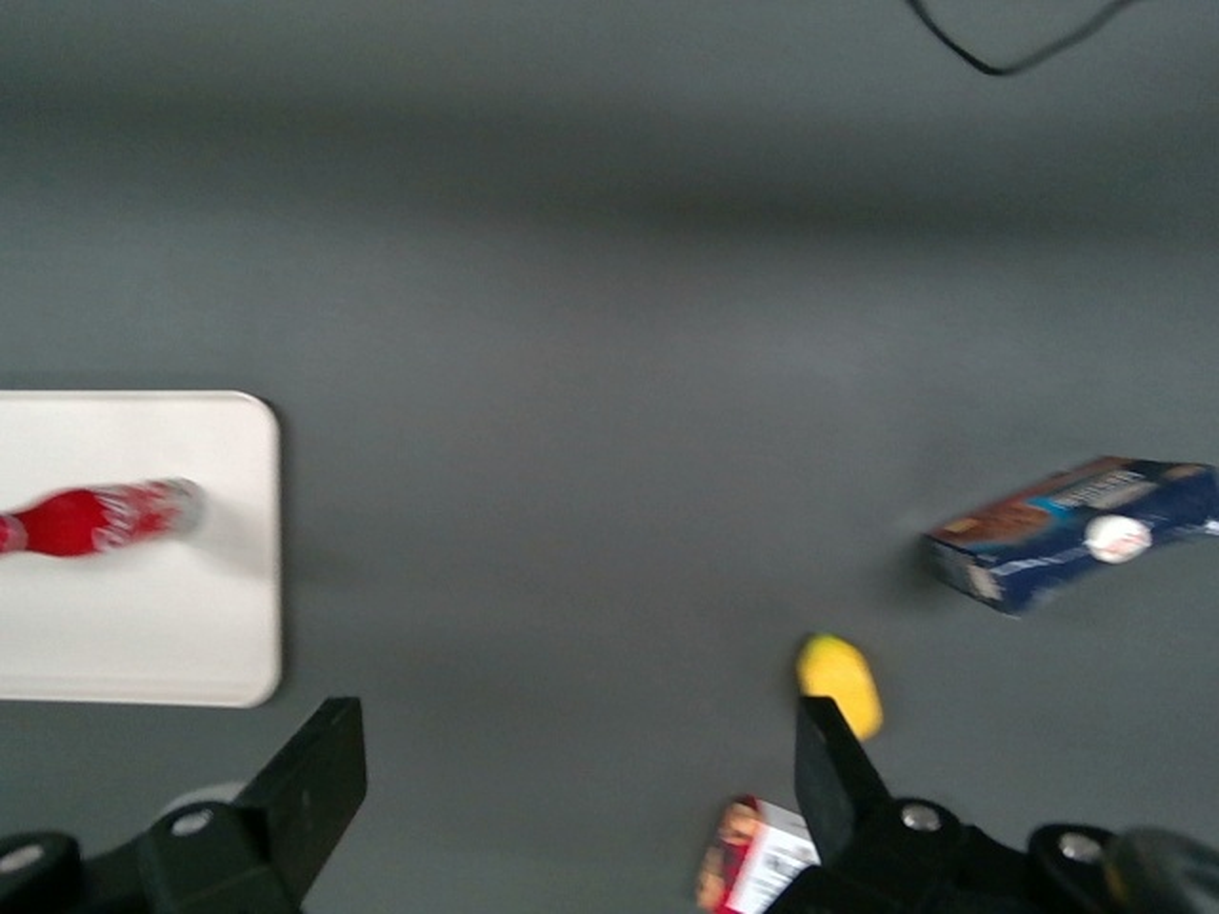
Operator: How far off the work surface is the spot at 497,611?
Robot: 0.0 in.
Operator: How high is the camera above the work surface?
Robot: 23.4 in.
